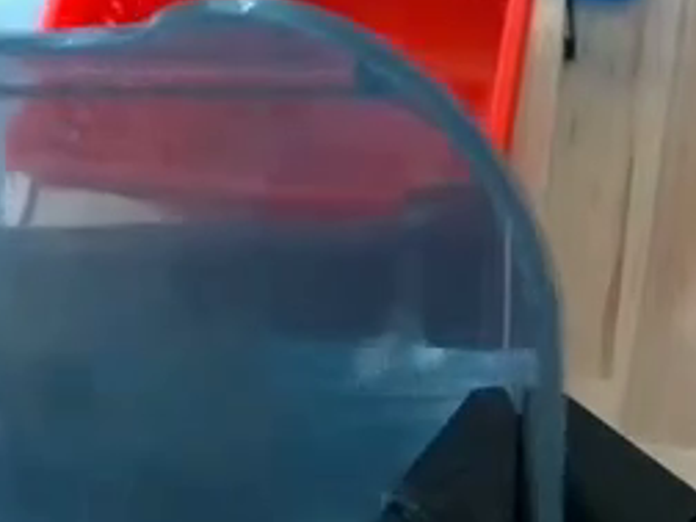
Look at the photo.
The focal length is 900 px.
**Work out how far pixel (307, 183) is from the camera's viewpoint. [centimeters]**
14.8 cm

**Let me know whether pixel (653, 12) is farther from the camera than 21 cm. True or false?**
true

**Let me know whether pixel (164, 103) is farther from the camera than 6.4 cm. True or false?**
true

